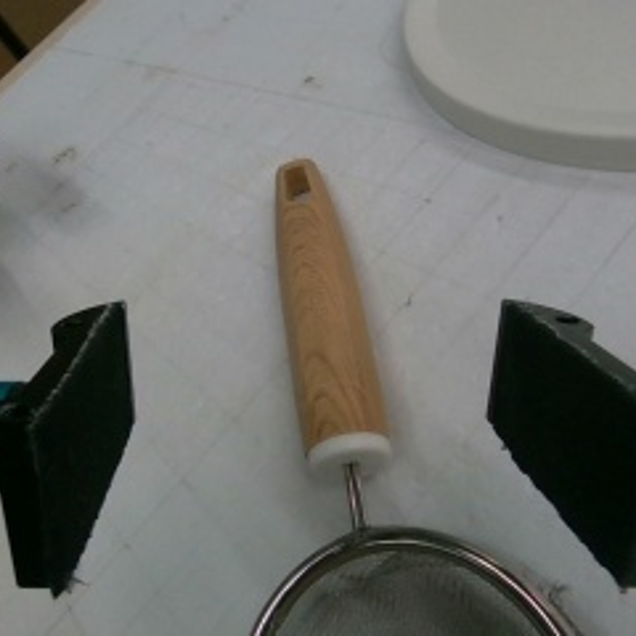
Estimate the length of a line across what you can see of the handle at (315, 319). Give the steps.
Physical size: about 2.1 cm
Edges: (288, 324), (361, 311)
Apparent size = sqrt((361 - 288)^2 + (324 - 311)^2) = 74 px
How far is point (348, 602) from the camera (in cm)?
13.1
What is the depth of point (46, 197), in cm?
31.9
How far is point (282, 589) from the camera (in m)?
0.129
